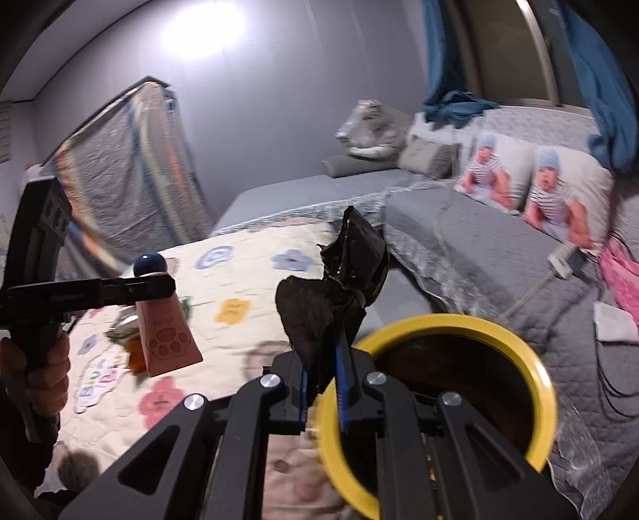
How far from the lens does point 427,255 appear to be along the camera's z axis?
859 mm

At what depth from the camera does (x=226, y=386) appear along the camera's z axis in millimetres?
243

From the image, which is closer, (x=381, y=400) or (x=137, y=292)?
(x=381, y=400)

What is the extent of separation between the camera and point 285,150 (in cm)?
190.2

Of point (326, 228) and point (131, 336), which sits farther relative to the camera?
point (326, 228)

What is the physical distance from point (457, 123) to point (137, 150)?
216.7 centimetres

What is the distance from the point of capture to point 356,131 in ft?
5.49

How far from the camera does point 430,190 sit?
1.13 metres

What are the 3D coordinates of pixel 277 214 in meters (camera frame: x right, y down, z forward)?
(-0.214, -0.297, 1.211)

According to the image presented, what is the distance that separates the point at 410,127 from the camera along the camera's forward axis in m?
1.73

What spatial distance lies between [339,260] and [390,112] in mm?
2090

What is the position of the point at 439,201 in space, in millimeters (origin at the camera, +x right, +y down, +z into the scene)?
(538, -321, 974)

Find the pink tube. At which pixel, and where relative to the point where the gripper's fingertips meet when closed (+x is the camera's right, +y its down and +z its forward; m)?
[167,340], offset (-0.121, 0.017, 0.031)

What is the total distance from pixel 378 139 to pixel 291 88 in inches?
33.71

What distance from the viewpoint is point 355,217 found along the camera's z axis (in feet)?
0.47

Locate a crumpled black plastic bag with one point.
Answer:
[335, 287]

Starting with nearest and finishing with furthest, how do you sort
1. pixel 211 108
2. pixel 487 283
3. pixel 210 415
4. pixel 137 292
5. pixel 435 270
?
pixel 210 415 < pixel 137 292 < pixel 487 283 < pixel 435 270 < pixel 211 108

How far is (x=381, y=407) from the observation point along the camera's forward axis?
68 mm

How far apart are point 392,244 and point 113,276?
2.16 metres
